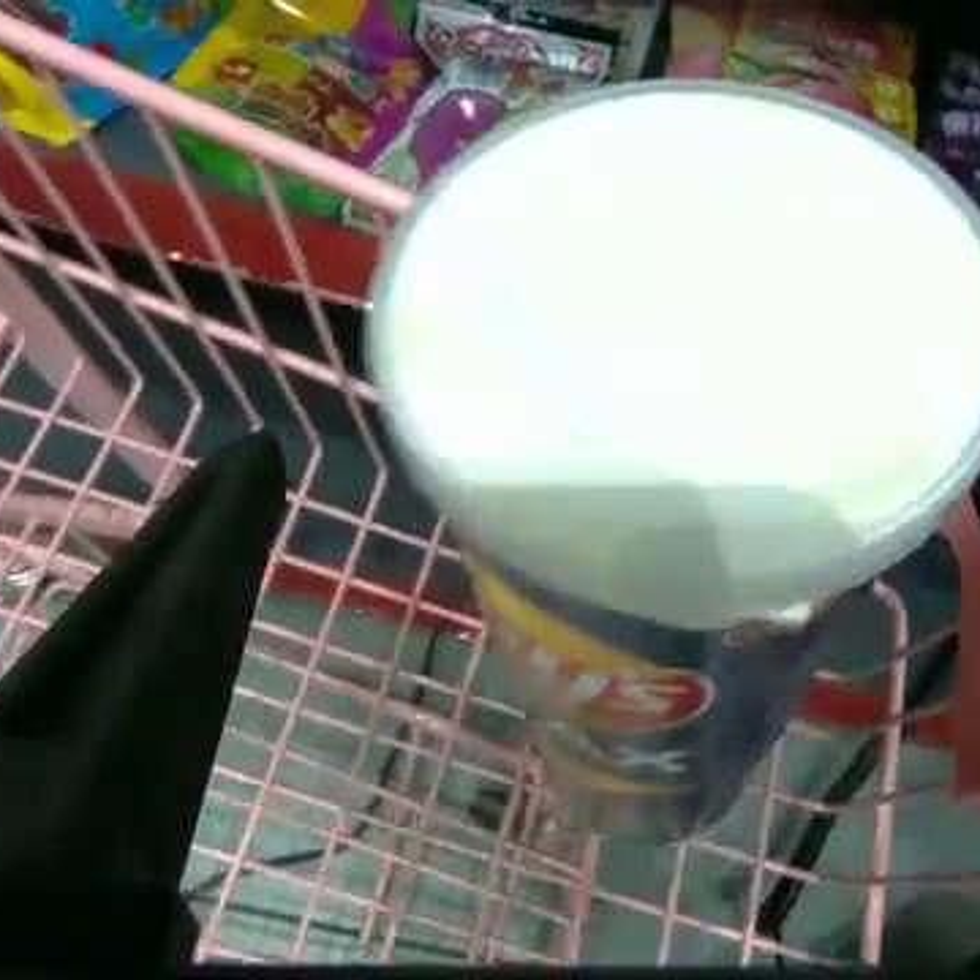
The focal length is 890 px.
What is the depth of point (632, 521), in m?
0.085
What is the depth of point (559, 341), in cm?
9.2
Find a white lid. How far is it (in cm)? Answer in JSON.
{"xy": [698, 317], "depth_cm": 9.4}
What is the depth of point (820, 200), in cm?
10.1
